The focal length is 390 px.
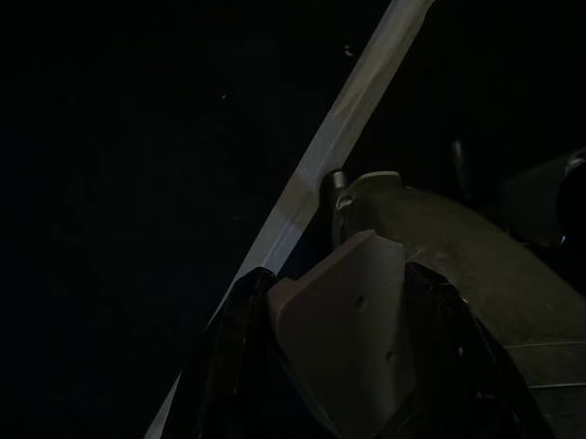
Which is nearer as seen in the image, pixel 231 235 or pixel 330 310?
pixel 330 310

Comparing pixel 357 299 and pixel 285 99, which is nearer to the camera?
pixel 357 299

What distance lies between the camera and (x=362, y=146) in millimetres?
643

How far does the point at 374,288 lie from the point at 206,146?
54.4 cm

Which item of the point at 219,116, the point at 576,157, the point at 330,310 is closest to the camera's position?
the point at 330,310

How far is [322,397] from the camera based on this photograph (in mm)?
98

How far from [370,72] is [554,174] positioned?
32.0 centimetres

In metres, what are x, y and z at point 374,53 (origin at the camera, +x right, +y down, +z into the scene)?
(0.125, -0.256, 0.598)

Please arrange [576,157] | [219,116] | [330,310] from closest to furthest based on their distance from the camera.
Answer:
[330,310] < [576,157] < [219,116]

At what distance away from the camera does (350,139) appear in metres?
0.611

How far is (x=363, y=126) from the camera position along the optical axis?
62.3 cm

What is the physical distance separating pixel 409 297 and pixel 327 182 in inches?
19.96

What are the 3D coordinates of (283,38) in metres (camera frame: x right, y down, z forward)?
(-0.015, -0.276, 0.592)

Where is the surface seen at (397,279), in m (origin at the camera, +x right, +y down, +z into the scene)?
(0.028, 0.016, 0.103)

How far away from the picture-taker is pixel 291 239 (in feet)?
2.071

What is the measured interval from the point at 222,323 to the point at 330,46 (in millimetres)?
592

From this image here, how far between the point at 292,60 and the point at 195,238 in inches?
12.40

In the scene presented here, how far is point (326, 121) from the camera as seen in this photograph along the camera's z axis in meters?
0.603

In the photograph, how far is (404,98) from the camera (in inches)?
24.94

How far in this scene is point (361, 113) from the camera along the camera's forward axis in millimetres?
606

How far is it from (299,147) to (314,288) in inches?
20.88

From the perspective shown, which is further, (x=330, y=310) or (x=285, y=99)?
(x=285, y=99)

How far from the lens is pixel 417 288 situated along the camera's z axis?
0.100m
